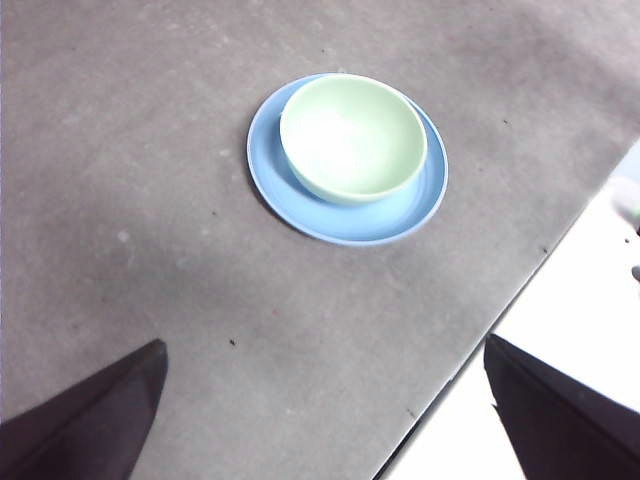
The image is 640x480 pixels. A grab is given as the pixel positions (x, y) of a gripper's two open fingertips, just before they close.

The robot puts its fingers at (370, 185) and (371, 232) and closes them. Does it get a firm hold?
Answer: Yes

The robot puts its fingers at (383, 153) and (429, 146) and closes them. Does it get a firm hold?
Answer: Yes

